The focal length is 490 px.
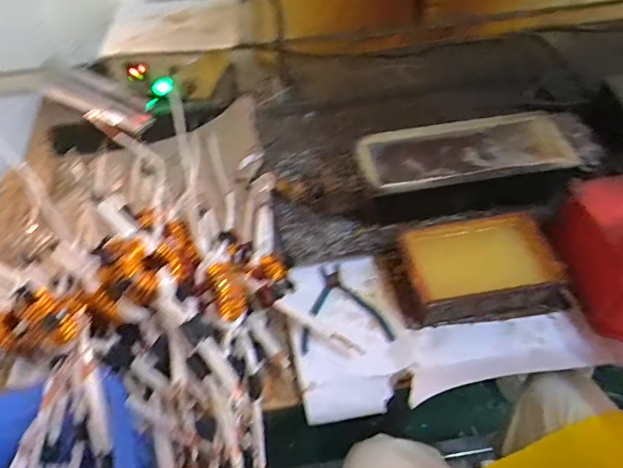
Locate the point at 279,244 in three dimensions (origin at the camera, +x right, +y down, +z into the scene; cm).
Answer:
(-5.1, 1.7, 79.5)

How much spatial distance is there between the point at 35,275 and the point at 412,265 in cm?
54.3

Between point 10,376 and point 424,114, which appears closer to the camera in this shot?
point 10,376

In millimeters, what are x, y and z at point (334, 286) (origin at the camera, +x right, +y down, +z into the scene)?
(34, 79, 744)

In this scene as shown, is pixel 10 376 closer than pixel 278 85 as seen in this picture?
Yes

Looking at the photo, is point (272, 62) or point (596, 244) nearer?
point (596, 244)

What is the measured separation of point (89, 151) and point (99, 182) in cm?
17.5

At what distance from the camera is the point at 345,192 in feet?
2.652

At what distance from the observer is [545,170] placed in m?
0.796

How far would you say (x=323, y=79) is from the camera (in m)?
1.267

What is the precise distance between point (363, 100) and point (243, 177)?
1.754ft

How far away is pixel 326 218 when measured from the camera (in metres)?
0.837

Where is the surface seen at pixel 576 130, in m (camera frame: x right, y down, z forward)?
(0.440, -0.172, 0.822)

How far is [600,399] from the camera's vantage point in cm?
66.6

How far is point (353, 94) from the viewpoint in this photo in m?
1.273

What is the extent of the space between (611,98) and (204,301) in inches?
38.05

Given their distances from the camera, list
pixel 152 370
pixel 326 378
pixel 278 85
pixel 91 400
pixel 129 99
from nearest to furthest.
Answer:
pixel 91 400 → pixel 152 370 → pixel 326 378 → pixel 129 99 → pixel 278 85

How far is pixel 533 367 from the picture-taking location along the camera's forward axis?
2.072ft

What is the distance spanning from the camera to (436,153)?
0.841 m

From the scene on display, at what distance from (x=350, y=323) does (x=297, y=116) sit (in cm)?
49.0

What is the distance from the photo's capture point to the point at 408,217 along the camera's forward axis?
0.819 metres

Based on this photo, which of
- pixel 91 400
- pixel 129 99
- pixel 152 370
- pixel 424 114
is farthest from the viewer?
pixel 424 114

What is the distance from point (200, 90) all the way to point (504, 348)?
73.4cm
